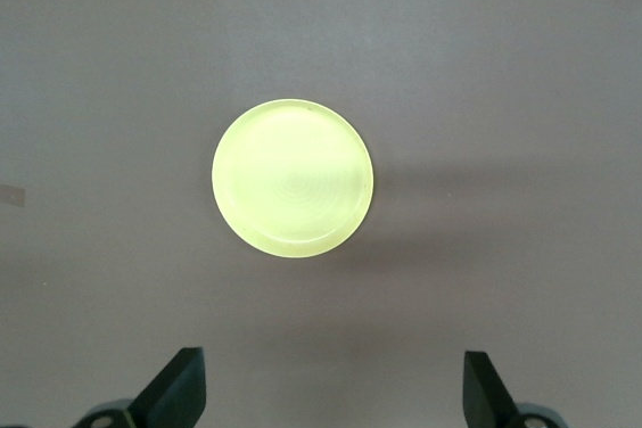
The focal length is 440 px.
fingertip-to-yellow plate at (x=291, y=164) distance = 0.38 meters
